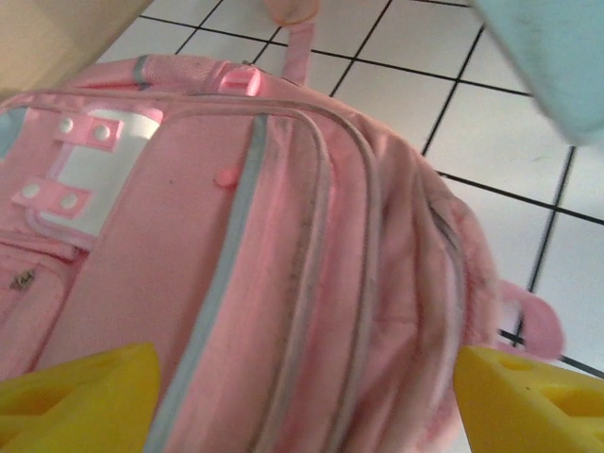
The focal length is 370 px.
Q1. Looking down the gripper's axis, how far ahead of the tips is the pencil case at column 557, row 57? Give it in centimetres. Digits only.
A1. 6.3

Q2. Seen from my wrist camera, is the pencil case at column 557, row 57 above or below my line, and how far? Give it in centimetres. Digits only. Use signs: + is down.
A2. -6.9

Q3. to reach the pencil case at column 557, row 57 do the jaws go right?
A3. yep

